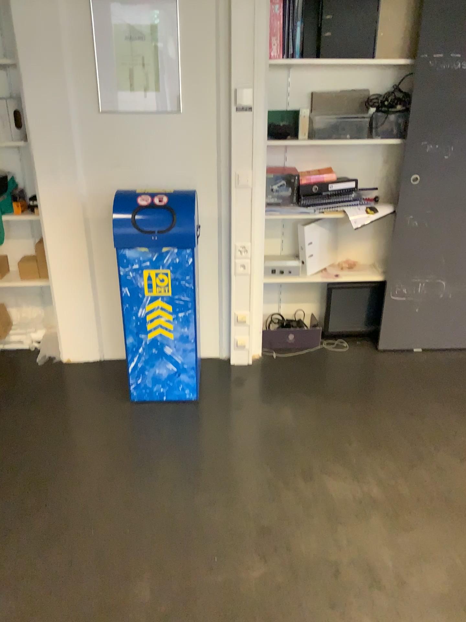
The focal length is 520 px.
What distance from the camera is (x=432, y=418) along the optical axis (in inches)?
103

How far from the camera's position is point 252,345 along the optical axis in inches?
121

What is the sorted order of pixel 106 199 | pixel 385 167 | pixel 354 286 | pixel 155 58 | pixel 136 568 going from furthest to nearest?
pixel 354 286 → pixel 385 167 → pixel 106 199 → pixel 155 58 → pixel 136 568

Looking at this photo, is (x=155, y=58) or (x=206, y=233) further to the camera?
(x=206, y=233)

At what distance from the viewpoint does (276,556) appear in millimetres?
1833

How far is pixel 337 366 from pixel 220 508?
4.33 feet

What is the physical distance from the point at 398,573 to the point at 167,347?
140 centimetres

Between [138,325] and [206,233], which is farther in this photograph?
[206,233]

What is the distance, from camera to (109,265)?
2943 mm

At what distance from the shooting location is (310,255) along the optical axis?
3.15 m

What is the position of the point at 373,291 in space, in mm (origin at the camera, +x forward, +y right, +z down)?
(3275, 899, -80)

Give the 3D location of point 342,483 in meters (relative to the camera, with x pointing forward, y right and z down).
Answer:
(2.17, 0.46, 0.75)

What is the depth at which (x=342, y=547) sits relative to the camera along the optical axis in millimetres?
1870

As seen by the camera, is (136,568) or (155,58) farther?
(155,58)

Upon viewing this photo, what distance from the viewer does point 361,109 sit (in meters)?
2.94

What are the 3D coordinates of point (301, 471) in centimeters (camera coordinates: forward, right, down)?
(224, 30, 73)

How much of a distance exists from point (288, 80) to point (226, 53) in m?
0.54

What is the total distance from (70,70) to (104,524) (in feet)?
6.82

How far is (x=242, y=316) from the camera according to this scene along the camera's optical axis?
2990 millimetres

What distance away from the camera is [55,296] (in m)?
2.96

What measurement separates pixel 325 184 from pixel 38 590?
7.73 feet

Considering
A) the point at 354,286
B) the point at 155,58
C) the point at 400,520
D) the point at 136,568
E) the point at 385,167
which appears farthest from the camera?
the point at 354,286

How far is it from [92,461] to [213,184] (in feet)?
4.99
